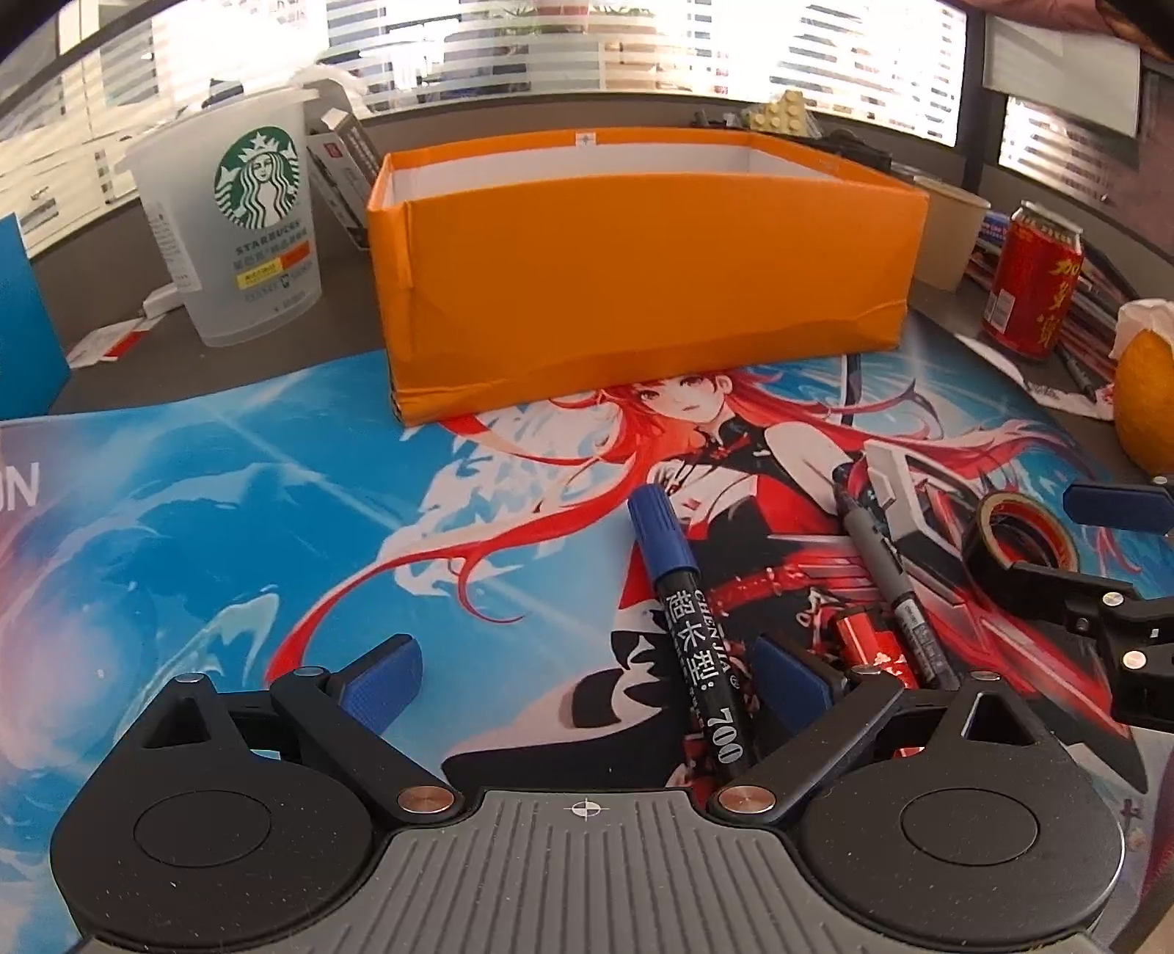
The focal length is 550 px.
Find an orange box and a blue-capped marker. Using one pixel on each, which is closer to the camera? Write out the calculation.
Orange box: at (646, 272), depth ≈ 21.7 cm
Blue-capped marker: at (690, 624), depth ≈ 15.1 cm
Depths: 15.1 < 21.7
Answer: blue-capped marker
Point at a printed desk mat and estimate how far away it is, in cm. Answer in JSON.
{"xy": [221, 514], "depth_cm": 20.4}
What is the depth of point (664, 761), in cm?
13.6
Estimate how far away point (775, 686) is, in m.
0.12
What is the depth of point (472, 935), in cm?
3.9
